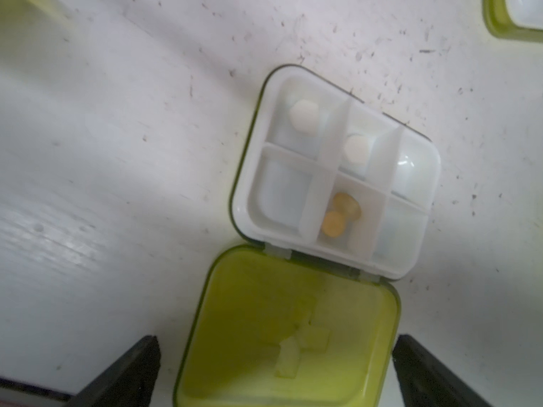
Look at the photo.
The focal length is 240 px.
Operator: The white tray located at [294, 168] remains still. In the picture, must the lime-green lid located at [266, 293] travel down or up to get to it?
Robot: up
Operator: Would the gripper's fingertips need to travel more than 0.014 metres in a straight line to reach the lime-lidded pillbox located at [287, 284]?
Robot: yes
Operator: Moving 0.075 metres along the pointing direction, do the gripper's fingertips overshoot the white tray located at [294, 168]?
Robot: yes
